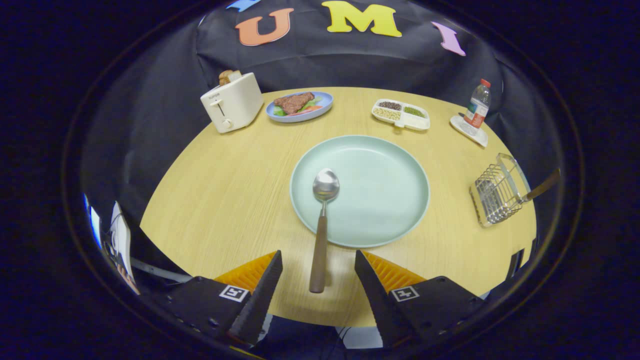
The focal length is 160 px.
[request] What's the depth of point (336, 65) in this frame in cm?
[reply] 60.8 centimeters.
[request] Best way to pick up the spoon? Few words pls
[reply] grip it by the handle
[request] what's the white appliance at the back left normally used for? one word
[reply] toasting
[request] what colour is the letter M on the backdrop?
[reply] yellow
